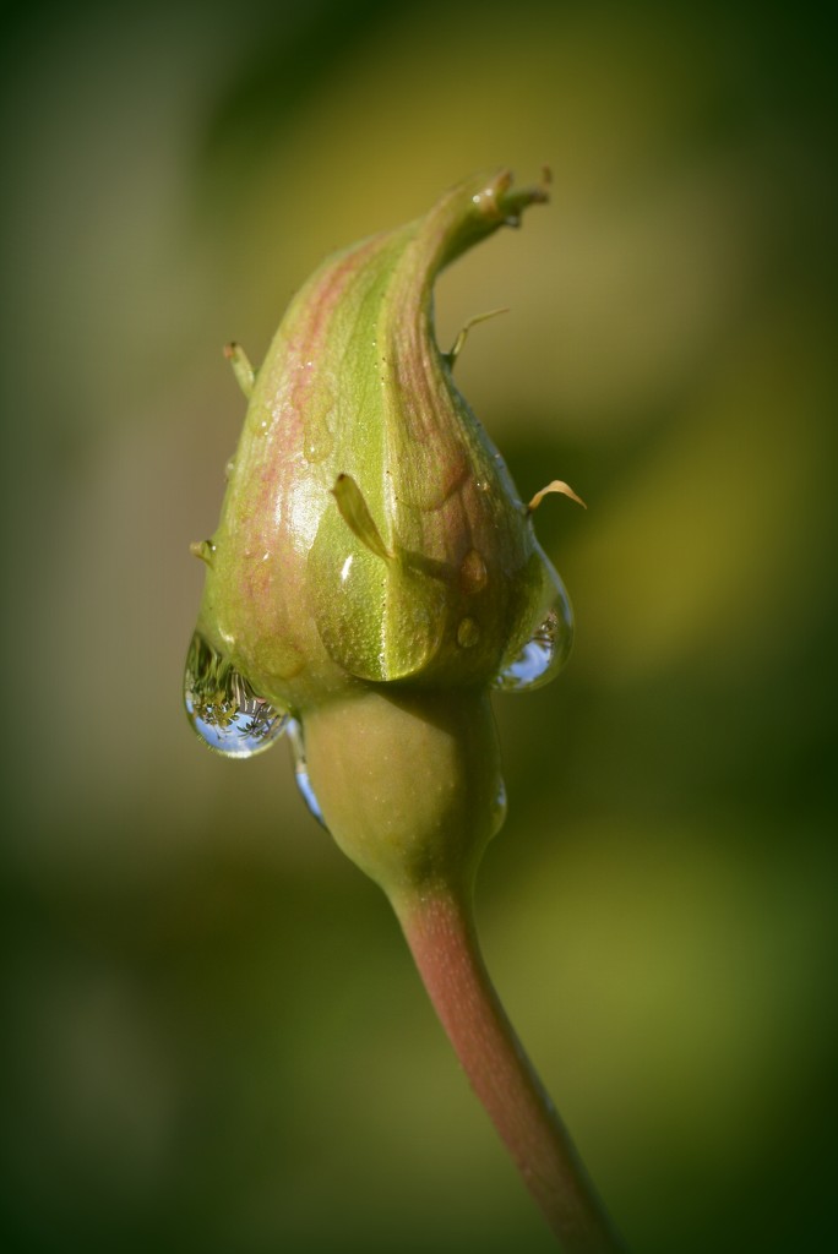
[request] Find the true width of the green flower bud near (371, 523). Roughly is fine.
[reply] 10 mm
